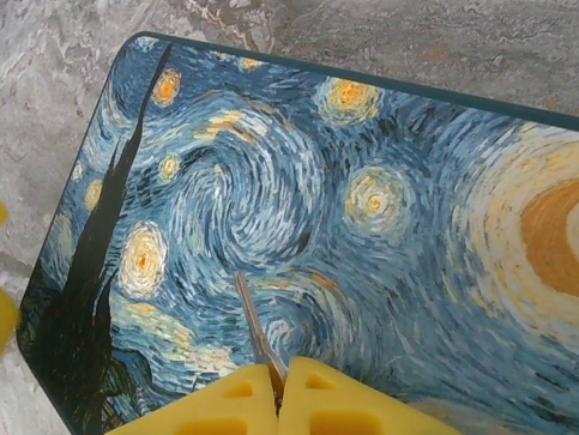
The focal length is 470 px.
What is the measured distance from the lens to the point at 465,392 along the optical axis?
0.271 feet

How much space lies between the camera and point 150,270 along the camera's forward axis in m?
0.135

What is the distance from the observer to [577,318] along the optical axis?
2.96 inches

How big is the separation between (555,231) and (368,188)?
0.114 ft

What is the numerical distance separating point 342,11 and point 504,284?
0.165m

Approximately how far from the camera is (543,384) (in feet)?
0.251

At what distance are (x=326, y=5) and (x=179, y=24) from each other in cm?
11.0

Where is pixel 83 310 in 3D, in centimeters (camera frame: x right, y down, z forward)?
(-6.8, 3.1, 15.2)

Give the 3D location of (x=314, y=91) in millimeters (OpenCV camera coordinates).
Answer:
(6, -30, 111)

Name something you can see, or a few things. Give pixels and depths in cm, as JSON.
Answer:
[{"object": "painted lid", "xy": [366, 198], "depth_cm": 9.8}, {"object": "key", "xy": [255, 324], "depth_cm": 10.8}]

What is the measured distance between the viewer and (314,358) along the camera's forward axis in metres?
0.098

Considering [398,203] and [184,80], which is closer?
[398,203]

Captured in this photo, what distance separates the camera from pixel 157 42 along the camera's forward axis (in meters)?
0.155

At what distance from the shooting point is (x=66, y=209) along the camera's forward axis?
0.564 ft

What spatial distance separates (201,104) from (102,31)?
258 millimetres

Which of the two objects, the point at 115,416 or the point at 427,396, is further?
the point at 115,416

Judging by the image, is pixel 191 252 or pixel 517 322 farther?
pixel 191 252

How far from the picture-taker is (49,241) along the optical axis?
0.182m
